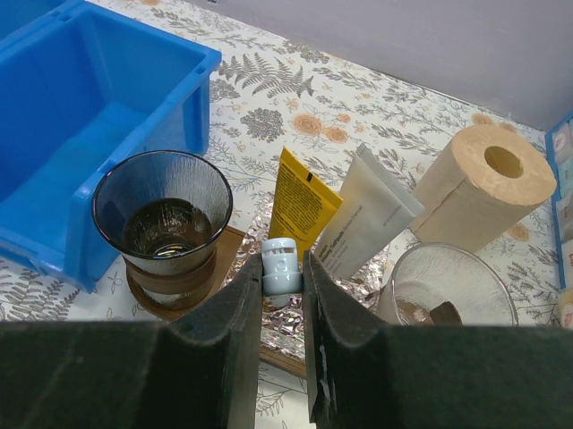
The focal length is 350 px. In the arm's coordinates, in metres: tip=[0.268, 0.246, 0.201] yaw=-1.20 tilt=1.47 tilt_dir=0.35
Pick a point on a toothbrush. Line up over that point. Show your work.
Toothbrush: pixel (280, 257)
Spot straight below the gripper: (283, 263)
Gap right in the picture ≈ -0.004 m
Gap up in the picture ≈ -0.008 m
Picture right, in the arm's axes = (cos(yaw), sin(yaw)) = (cos(-1.20), sin(-1.20)) = (0.362, -0.932)
Picture up, in the arm's axes = (-sin(yaw), cos(yaw)) = (0.932, 0.362)
Move = gap right × picture right + gap up × picture up = -0.004 × (0.362, -0.932) + (-0.008) × (0.932, 0.362) = (-0.009, 0.001) m
New position = tip + move = (0.268, 0.246) + (-0.009, 0.001) = (0.259, 0.247) m
Length of the move = √((-0.009)² + 0.001²) = 0.009 m
Lined up already (within 0.02 m)? 0.009 < 0.02, so yes
